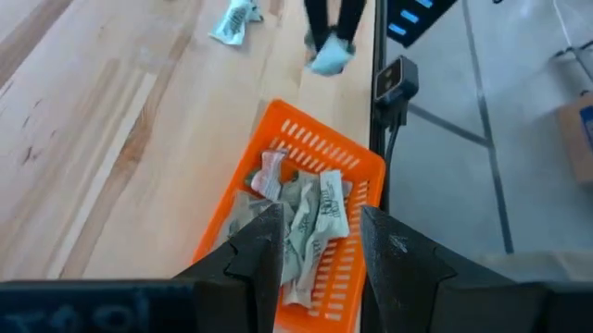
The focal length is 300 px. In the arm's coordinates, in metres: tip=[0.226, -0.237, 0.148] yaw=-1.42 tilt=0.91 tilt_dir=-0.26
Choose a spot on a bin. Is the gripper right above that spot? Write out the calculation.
Bin: at (361, 161)
Going straight down, the gripper lands at: (224, 272)
Error right in the image ~ 0.092 m
Error up in the image ~ 0.088 m
Image right, in the arm's axes = (cos(yaw), sin(yaw)) = (cos(-1.42), sin(-1.42)) = (0.150, -0.989)
Image up, in the arm's axes = (-sin(yaw), cos(yaw)) = (0.989, 0.150)
Move = error right * image right + error up * image up = 0.092 * (0.150, -0.989) + 0.088 * (0.989, 0.150) = (0.101, -0.078) m
Target = tip + move = (0.226, -0.237) + (0.101, -0.078) = (0.327, -0.315) m
Distance to move = sqrt(0.101**2 + (-0.078)**2) = 0.128 m
Lined up (within 0.02 m)? 0.128 >= 0.02, so no
